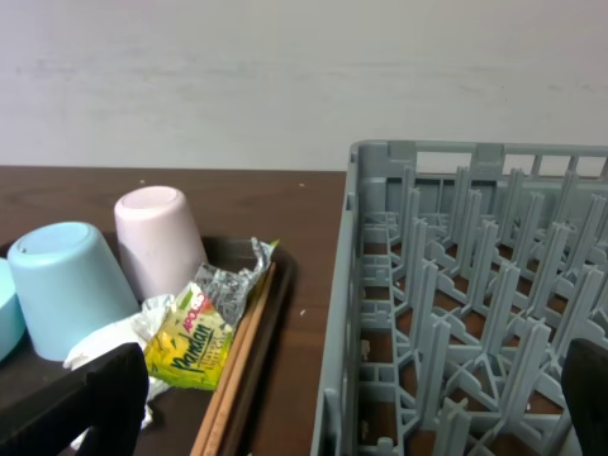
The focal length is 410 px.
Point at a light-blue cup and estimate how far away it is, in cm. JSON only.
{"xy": [75, 295], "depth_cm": 28.2}
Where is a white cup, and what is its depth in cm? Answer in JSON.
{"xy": [162, 255], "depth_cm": 33.6}
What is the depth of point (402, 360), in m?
0.29
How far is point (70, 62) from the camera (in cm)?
54.4
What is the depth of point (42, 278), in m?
0.27
